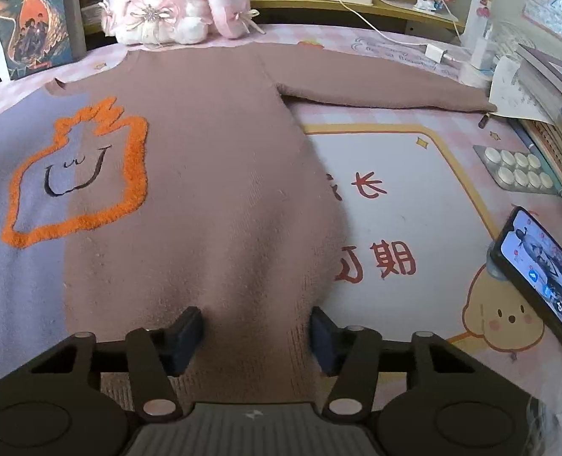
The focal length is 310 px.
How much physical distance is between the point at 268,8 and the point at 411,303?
0.51 meters

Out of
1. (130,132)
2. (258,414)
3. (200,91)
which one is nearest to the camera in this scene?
(258,414)

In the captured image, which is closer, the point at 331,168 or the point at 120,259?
the point at 120,259

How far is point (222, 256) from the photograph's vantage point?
0.16m

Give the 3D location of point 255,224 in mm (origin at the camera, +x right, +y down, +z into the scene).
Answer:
(-14, -2, 170)

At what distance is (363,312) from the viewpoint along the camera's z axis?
6.63 inches

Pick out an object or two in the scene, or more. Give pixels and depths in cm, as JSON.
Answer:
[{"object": "brown hem", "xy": [250, 340], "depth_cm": 13.7}]

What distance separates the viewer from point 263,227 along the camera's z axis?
170mm

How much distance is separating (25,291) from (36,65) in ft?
1.51

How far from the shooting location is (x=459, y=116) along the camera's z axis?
30.1cm

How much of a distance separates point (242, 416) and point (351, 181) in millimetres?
196

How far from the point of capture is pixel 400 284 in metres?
0.18

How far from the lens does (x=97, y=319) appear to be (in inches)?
5.39

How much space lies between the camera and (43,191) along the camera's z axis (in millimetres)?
206

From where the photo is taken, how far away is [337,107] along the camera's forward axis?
28.5cm

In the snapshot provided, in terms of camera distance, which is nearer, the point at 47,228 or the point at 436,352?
the point at 436,352

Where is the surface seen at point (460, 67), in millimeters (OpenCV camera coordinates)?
(260, -229, 355)
